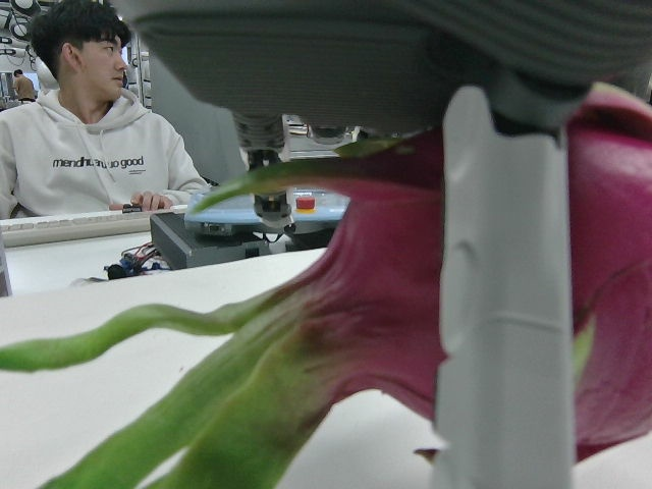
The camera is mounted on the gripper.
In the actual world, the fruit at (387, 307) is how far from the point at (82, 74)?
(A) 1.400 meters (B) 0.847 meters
(A)
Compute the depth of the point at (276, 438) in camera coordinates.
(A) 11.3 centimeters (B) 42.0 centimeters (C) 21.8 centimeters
(A)
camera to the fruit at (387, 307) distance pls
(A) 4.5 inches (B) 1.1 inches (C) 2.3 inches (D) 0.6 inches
(A)
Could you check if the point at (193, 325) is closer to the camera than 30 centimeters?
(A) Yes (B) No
(A)
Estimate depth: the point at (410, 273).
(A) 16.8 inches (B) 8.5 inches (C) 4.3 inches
(C)
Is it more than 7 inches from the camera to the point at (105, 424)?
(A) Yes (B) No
(A)
